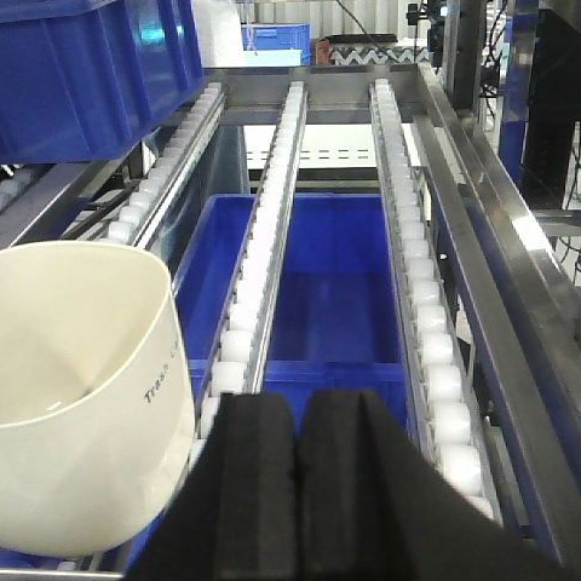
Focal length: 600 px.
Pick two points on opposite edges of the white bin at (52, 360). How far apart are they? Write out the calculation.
True size: about 16.8 cm
Edges: (52, 242), (52, 554)
Size in pixels = 554 - 242 = 312 px
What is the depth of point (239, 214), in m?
1.108
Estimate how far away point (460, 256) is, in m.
0.554
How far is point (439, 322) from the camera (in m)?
0.454
